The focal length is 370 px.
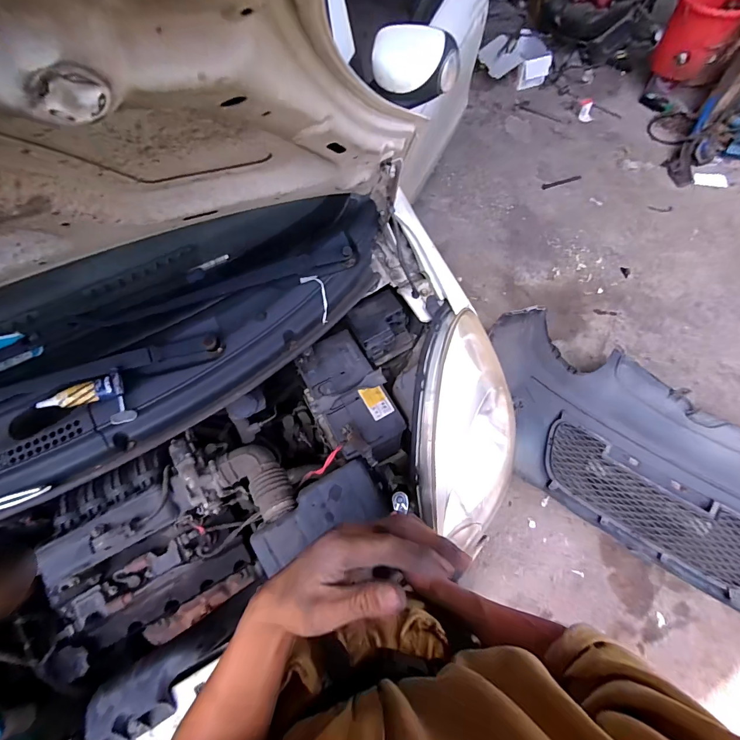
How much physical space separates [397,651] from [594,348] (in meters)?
1.806

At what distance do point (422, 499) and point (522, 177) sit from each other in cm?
242.8

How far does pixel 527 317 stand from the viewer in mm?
1357

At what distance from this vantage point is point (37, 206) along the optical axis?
0.272 m

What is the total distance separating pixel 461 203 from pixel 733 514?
1.978 m

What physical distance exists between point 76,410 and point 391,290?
1.945ft

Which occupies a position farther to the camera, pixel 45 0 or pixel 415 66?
pixel 415 66

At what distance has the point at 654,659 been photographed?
1.218 meters

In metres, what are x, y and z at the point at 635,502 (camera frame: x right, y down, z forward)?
(1.006, 0.503, 1.423)

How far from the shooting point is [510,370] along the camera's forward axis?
1446 millimetres

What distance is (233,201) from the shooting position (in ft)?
1.429

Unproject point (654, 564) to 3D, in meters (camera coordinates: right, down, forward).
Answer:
(1.008, 0.691, 1.329)

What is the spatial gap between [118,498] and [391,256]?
711mm

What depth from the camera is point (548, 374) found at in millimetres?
1495

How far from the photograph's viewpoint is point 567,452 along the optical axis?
1496mm

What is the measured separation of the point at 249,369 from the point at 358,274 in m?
0.269

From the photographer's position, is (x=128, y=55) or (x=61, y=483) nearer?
(x=128, y=55)

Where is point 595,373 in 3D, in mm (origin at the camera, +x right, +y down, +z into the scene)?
(900, 15, 1493)

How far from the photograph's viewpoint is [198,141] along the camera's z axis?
31.7 centimetres

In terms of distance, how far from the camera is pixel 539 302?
1964mm

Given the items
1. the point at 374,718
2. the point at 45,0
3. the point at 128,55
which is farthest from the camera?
the point at 374,718

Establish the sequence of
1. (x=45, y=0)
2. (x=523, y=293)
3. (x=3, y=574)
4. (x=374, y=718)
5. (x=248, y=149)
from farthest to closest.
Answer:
(x=523, y=293) > (x=3, y=574) > (x=248, y=149) > (x=374, y=718) > (x=45, y=0)
